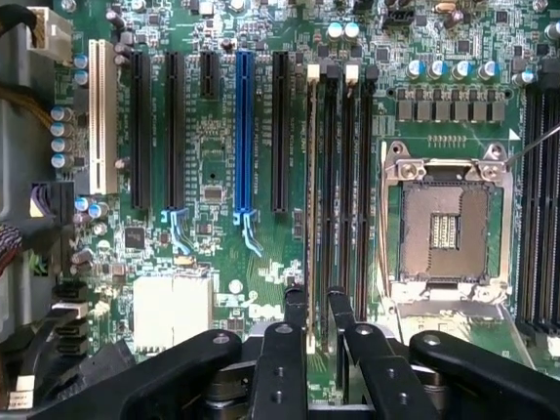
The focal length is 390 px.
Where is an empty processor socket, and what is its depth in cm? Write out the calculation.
Location: (446, 229)
Opposite edges: (442, 280), (446, 182)
Size in pixels = sqrt((446 - 442)^2 + (280 - 182)^2) = 98 px
Physical size: about 5.6 cm
Distance = focal length * physical size / size in pixels = 390 * 5.6 / 98 = 22.3 cm
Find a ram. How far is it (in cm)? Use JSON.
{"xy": [312, 195], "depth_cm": 22.1}
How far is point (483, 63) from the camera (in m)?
0.216
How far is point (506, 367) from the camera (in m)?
0.088
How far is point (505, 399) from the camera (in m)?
0.081
